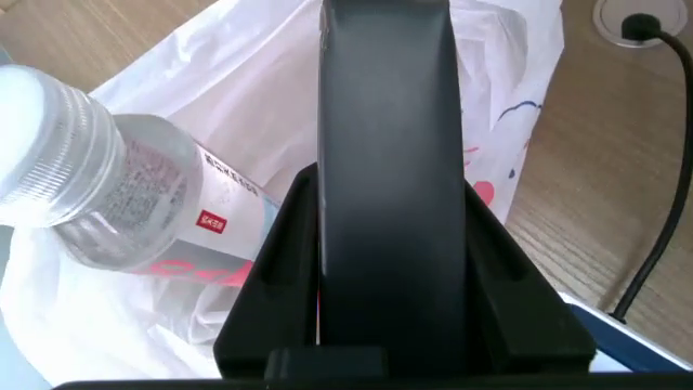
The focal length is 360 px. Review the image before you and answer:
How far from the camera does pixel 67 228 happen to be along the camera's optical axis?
0.319ft

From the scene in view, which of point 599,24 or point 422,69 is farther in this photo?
point 599,24

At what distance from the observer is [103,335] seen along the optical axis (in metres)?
0.184

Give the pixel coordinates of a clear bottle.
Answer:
(119, 185)

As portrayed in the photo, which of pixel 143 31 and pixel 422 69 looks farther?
pixel 143 31

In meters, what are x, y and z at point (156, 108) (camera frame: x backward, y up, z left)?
(-0.207, 0.050, 0.111)

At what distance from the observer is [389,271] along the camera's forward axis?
3.32 inches

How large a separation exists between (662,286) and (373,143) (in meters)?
0.209

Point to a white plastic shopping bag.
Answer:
(260, 65)

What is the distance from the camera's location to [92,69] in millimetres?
355

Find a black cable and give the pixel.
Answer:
(661, 249)

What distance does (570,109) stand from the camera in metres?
0.240

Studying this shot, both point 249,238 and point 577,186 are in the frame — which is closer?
point 249,238

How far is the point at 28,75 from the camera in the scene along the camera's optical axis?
84 mm

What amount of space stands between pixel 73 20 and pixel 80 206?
0.428m

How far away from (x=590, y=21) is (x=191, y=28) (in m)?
0.280

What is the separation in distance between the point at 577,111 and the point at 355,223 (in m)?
0.228

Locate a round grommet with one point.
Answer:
[662,11]

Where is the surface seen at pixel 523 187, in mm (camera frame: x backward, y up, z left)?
(-229, 4, -115)

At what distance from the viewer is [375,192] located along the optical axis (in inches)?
3.36

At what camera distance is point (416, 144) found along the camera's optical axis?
8.6 cm
